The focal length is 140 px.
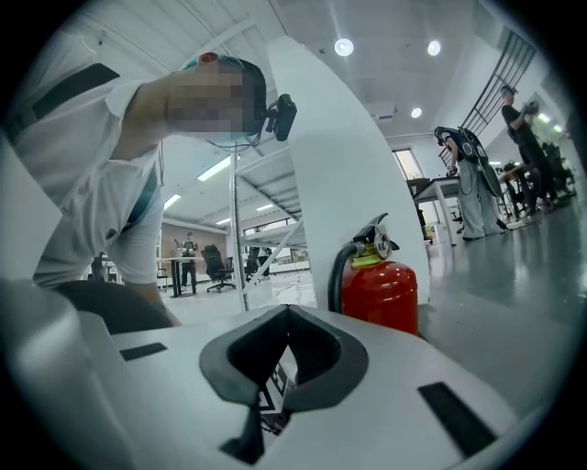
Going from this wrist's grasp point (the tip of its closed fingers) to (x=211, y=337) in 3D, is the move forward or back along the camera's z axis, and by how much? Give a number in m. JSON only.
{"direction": "back", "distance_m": 0.048}

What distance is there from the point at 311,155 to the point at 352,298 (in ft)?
1.082

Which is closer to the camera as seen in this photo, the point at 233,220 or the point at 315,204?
the point at 315,204

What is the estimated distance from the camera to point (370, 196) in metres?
0.266

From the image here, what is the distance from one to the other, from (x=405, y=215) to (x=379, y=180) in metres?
0.094

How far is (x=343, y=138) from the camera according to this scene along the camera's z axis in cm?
30.0

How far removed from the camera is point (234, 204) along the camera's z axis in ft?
2.320

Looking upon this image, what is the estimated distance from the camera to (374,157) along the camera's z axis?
0.269 meters

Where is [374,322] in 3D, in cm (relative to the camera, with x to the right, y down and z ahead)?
(8.9, 9.3, 12.0)

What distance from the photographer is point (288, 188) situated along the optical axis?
3.411 ft

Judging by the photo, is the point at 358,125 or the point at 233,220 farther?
the point at 233,220

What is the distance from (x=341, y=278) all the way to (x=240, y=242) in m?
0.640

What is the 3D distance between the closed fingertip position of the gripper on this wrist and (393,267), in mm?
131

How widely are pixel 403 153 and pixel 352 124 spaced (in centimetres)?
626.8

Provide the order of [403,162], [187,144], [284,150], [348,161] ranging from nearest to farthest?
[348,161] < [284,150] < [187,144] < [403,162]

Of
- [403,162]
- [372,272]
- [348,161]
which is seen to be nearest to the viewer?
[372,272]

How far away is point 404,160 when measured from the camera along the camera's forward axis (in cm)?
398.7

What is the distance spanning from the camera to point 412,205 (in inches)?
9.01

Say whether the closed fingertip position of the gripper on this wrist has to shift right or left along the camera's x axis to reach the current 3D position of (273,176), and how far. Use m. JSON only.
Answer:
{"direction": "left", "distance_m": 0.107}

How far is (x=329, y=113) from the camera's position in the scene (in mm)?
322

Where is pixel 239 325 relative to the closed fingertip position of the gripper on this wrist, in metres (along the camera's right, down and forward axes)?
(-0.025, 0.003, -0.032)

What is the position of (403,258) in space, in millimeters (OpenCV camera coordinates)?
(218, 45, 225)

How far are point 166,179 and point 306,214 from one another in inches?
164.67

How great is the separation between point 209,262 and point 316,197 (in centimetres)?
301.0

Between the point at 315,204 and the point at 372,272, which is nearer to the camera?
the point at 372,272

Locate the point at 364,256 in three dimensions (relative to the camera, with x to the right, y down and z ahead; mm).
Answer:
(98, 28, 171)

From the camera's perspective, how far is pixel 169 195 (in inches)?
125.91
